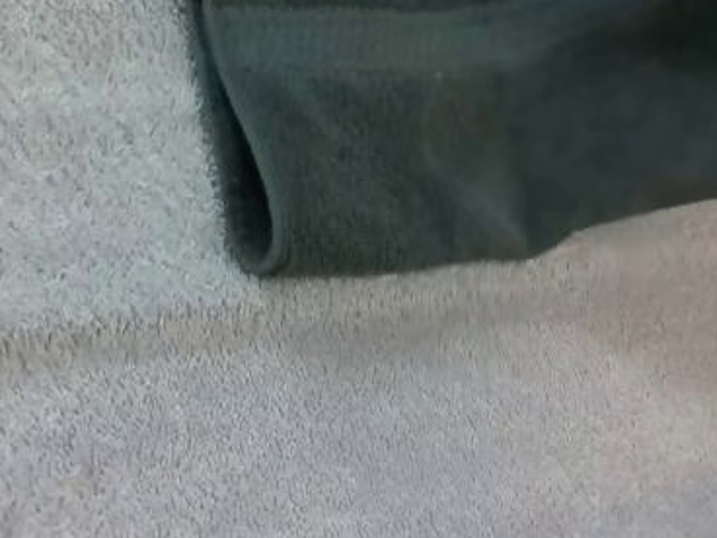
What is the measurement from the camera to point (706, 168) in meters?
0.484

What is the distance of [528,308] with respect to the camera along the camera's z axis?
1.575 feet

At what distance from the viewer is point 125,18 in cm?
36.9

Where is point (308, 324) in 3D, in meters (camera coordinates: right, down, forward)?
(-0.017, 0.019, 0.400)

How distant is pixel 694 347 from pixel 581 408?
8.8 cm

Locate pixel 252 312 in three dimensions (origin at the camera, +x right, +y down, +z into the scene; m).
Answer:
(-0.035, 0.014, 0.385)

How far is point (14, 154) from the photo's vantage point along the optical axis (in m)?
0.338

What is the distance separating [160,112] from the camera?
0.371 m

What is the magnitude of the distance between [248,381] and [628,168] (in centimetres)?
18.9

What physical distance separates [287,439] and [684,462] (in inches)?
8.60

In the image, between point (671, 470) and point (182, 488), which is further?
point (671, 470)

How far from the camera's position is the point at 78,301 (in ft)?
1.131

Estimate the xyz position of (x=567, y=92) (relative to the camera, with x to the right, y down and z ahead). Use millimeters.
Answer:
(82, -69, 469)

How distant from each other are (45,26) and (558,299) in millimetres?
241

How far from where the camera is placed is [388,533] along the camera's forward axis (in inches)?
16.16

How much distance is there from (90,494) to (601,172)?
9.65 inches

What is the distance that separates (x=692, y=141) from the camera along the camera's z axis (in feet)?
1.577

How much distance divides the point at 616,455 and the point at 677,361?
2.53 inches

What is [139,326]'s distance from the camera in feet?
1.171

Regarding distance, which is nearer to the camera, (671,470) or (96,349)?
(96,349)
